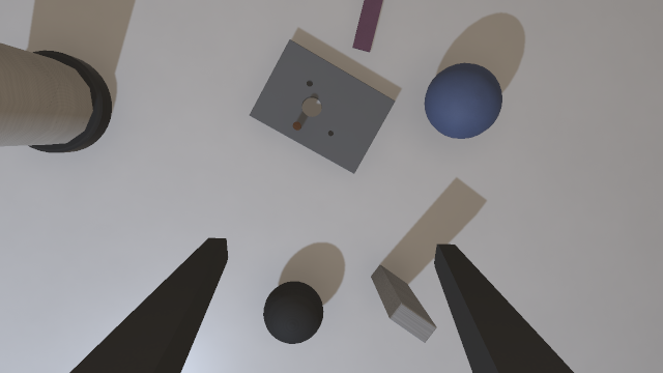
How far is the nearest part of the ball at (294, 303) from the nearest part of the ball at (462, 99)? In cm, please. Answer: 18.8
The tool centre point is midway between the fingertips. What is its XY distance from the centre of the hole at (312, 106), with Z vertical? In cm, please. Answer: 7.6
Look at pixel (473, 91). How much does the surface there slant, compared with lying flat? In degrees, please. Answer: 10
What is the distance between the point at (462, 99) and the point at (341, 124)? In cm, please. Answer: 11.0
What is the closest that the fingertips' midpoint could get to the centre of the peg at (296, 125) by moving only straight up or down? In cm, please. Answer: 6.1
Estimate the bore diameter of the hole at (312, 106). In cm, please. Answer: 1.9
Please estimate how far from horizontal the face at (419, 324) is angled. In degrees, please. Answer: 1
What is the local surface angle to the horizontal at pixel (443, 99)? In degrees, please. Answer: 48
